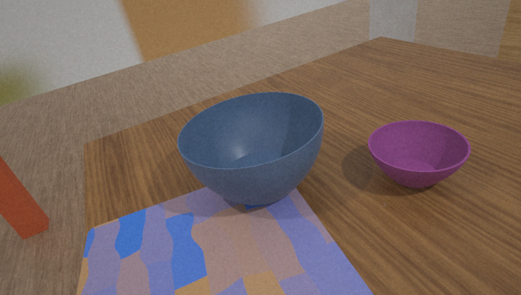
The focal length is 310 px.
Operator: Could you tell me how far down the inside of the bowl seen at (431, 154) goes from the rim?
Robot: 0.042 m.
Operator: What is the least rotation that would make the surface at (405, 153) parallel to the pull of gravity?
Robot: 39°.
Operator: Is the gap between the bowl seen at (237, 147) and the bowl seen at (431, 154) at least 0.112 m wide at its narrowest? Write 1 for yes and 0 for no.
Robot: 0
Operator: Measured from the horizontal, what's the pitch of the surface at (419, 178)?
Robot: 66°.
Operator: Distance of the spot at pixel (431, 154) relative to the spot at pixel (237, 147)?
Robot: 0.252 m.
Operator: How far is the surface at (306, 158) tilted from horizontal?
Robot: 80°.
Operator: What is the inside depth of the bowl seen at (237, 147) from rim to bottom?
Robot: 0.077 m.
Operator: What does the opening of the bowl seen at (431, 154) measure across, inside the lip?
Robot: 0.099 m.
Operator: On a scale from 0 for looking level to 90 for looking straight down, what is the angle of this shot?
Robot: 33°.
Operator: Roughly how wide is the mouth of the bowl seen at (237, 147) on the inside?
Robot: 0.170 m.
